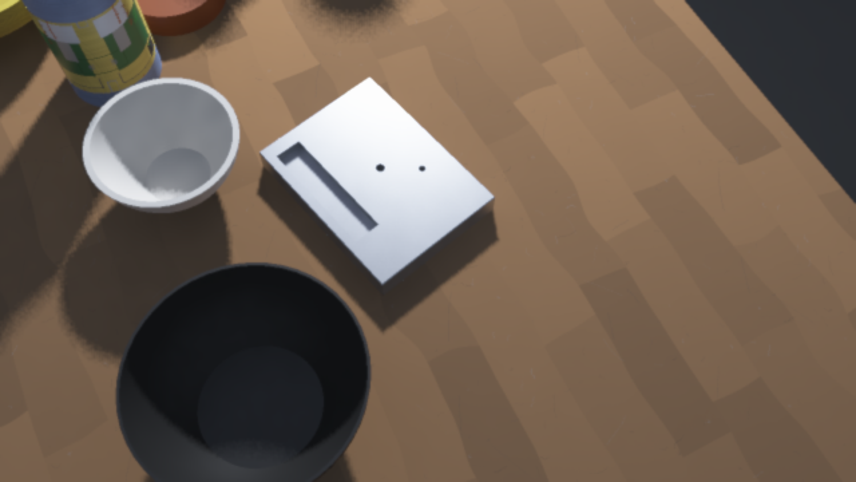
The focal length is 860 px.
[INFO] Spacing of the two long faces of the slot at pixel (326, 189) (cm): 1.7
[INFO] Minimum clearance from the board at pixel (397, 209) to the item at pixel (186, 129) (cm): 1.8
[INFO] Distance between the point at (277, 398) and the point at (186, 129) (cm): 17.7
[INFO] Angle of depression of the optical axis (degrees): 63
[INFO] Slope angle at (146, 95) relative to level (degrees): 74
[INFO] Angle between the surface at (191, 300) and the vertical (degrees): 18
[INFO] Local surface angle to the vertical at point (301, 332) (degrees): 40
